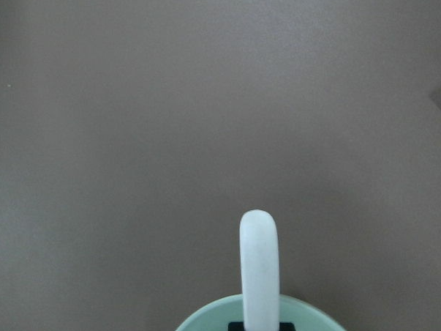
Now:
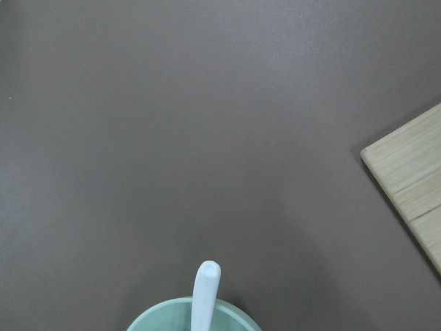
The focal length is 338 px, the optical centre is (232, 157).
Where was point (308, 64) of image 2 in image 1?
[362, 1]
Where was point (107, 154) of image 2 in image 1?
[125, 136]
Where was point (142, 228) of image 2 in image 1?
[173, 219]
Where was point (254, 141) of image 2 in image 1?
[304, 100]
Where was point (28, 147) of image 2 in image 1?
[31, 139]
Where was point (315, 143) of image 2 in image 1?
[383, 93]
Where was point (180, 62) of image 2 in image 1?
[205, 21]
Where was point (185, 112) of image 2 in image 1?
[215, 76]
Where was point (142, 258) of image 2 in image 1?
[175, 257]
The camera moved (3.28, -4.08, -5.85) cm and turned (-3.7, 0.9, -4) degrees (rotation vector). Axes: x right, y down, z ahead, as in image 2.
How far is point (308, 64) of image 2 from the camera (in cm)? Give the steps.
In image 1: (362, 1)
Lens distortion: small
Without the rotation = (362, 1) rotated by (3.7, -0.9, 4) degrees = (372, -16)
Shift in y = -16 − 64 = -80 px
Pixels from centre = -16 − 157 = -173 px
Depth = (focal length × move down − pixels from centre × move ahead) / shift = (338 × (-4.08) − (-173) × (-5.85)) / (-80) = (-1379.04 − 1012.05) / (-80) = -2391.09 / (-80) = 29.9 cm
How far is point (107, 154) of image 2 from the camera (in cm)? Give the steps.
In image 1: (125, 136)
Lens distortion: small
Without the rotation = (125, 136) rotated by (3.7, -0.9, 4) degrees = (121, 106)
Shift in y = 106 − 154 = -48 px
Pixels from centre = 106 − 157 = -51 px
Depth = (focal length × move down − pixels from centre × move ahead) / shift = (338 × (-4.08) − (-51) × (-5.85)) / (-48) = (-1379.04 − 298.35) / (-48) = -1677.39 / (-48) = 34.9 cm
